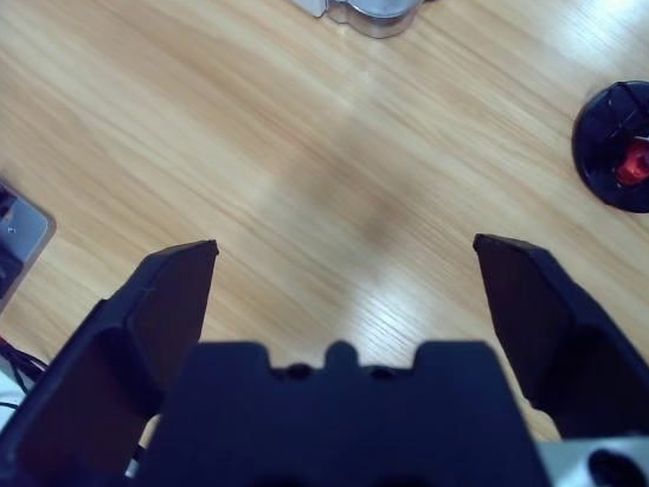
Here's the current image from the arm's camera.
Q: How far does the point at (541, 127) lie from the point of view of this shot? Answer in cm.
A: Its depth is about 29.4 centimetres.
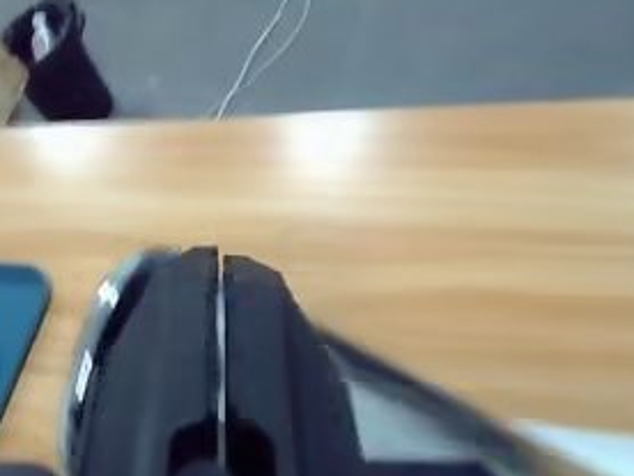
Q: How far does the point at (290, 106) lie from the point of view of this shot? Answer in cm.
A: Its depth is about 169.0 centimetres.
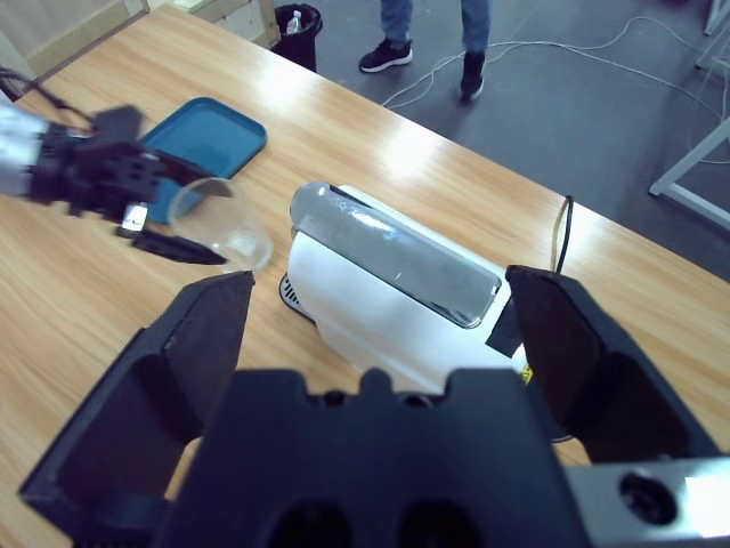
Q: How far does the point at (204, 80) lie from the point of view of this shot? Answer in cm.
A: Its depth is about 62.2 centimetres.
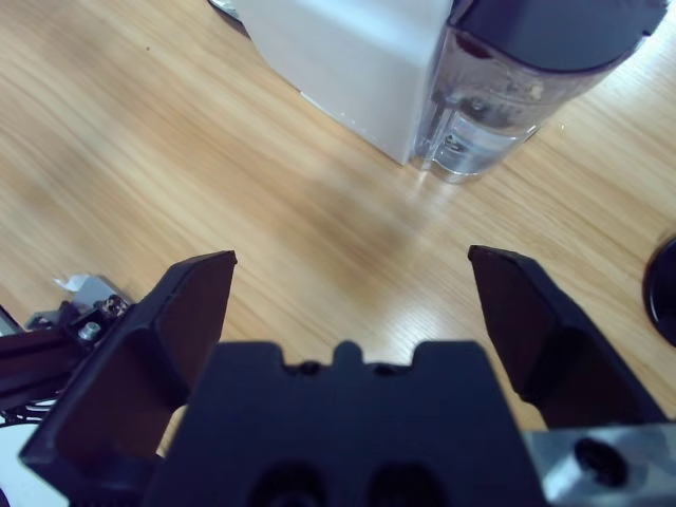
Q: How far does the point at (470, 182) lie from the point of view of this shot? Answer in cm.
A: Its depth is about 28.5 centimetres.
